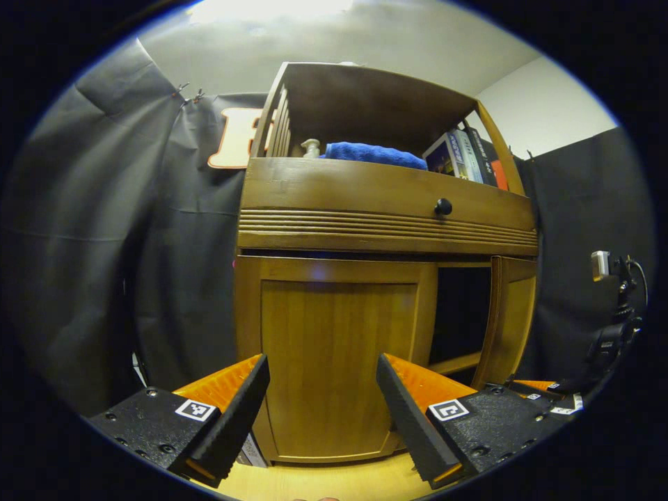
Q: I'd like to know which is nearer the camera: the wooden shoe cabinet at (387, 229) or pixel (220, 281).
A: the wooden shoe cabinet at (387, 229)
Q: I need to know: is pixel (144, 300) nearer the camera than the blue towel is?
A: no
